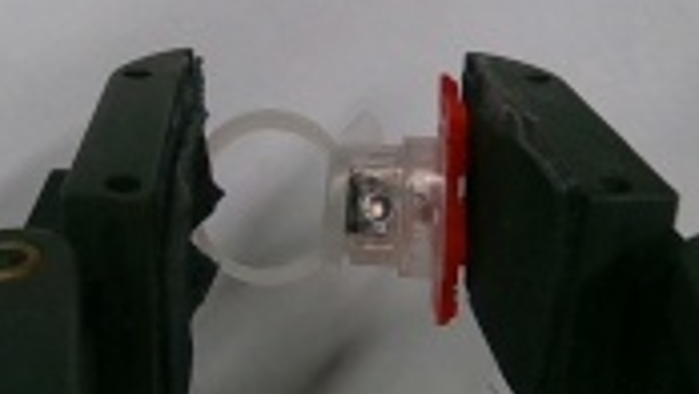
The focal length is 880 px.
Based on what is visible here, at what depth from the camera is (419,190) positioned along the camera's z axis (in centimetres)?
10.2

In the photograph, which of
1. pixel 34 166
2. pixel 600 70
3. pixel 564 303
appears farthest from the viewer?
pixel 600 70

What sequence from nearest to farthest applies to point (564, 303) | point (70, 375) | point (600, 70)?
point (70, 375) → point (564, 303) → point (600, 70)

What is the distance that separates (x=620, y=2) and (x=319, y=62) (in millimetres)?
62

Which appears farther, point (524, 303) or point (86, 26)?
point (86, 26)

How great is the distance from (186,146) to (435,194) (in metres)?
0.03

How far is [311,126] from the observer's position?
130 millimetres

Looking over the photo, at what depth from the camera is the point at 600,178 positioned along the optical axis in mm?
82

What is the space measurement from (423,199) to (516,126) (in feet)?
0.05

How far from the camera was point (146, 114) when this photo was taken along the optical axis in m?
0.09

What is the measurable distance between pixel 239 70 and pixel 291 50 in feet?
0.03

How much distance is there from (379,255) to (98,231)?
0.04 meters

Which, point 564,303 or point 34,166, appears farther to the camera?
point 34,166

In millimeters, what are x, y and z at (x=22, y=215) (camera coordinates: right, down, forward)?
(-46, 3, 120)

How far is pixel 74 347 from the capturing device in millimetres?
64

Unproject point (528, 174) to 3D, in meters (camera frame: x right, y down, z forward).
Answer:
(0.017, -0.002, 0.087)

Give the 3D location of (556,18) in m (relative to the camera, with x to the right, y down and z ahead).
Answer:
(0.037, -0.033, 0.160)

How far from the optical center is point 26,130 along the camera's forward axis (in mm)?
126

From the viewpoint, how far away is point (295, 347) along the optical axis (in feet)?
0.40

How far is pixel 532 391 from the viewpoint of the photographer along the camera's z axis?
3.48 inches

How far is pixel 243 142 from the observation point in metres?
0.13

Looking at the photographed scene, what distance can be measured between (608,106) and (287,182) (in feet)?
0.20

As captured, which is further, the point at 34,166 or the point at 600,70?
the point at 600,70
